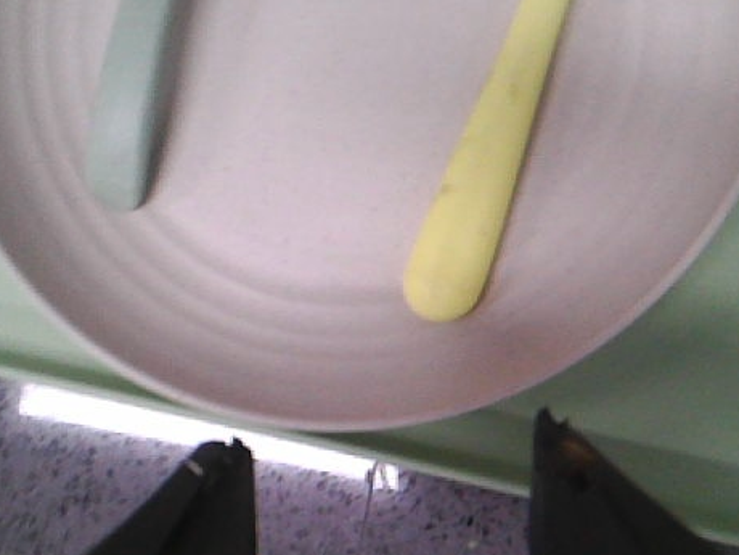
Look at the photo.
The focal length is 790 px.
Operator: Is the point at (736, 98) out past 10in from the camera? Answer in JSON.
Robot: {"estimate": false}
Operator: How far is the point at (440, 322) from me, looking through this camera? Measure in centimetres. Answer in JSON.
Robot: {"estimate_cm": 22.3}
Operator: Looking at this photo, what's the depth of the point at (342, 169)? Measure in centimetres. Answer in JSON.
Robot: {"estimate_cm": 23.1}
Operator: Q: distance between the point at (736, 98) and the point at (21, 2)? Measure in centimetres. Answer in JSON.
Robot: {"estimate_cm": 20.3}
